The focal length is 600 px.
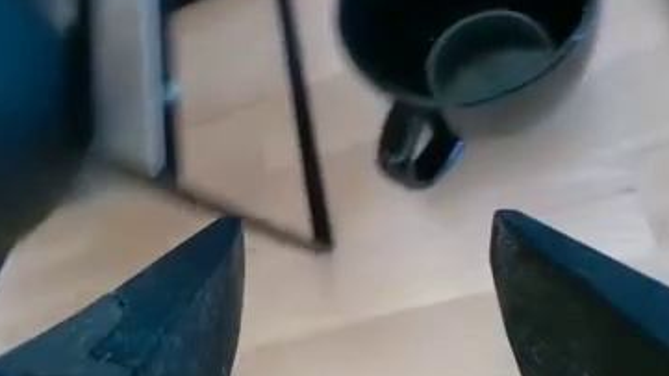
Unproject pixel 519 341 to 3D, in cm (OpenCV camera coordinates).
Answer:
(2.9, 2.4, 9.8)

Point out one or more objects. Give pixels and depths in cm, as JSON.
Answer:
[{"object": "rack", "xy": [306, 110], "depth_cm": 36.1}]

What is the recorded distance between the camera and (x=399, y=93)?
0.795ft

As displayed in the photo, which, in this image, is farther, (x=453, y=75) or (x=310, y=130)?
(x=310, y=130)

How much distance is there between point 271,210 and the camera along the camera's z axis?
353 millimetres

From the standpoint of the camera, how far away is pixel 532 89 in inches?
9.28

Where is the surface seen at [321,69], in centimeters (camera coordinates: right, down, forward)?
(-0.8, -7.3, 36.5)

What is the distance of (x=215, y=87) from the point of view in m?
0.39

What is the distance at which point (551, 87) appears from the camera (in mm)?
245

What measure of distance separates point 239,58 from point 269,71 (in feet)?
0.09

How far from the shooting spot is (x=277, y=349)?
32.8 centimetres

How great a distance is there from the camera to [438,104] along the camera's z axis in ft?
0.77

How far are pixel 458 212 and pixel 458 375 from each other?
78 mm

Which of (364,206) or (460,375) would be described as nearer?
(460,375)

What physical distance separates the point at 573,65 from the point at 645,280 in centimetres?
18.1

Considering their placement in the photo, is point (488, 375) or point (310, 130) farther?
point (310, 130)

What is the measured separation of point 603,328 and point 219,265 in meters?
0.05

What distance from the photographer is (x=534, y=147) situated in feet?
1.00
